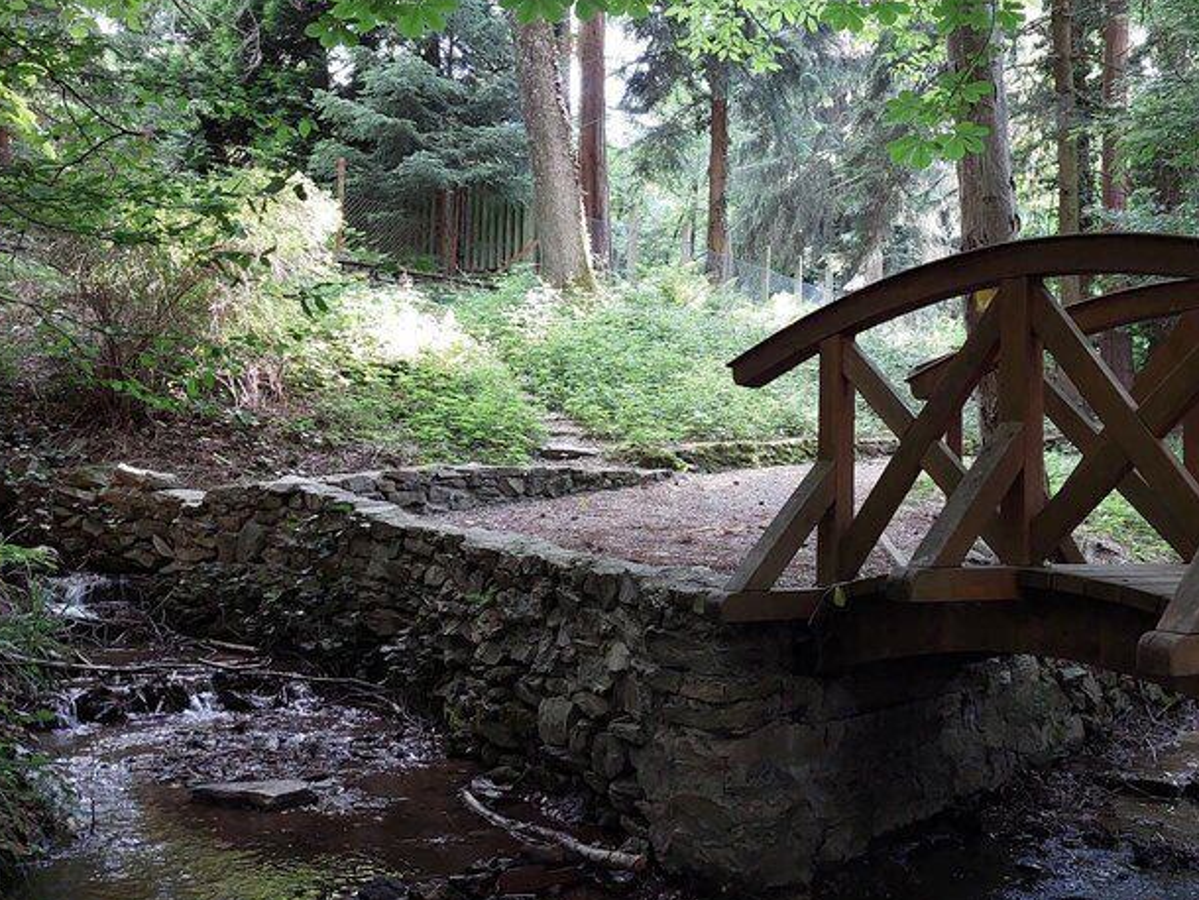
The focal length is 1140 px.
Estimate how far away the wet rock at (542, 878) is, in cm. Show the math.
Edge pixels: (500, 882), (576, 878)
True size: about 32.9 cm
Size in the image = sqrt((576 - 500)^2 + (882 - 878)^2) = 76 px
Depth = focal length * true size / size in the image = 1140 * 32.9 / 76 = 493.5 cm
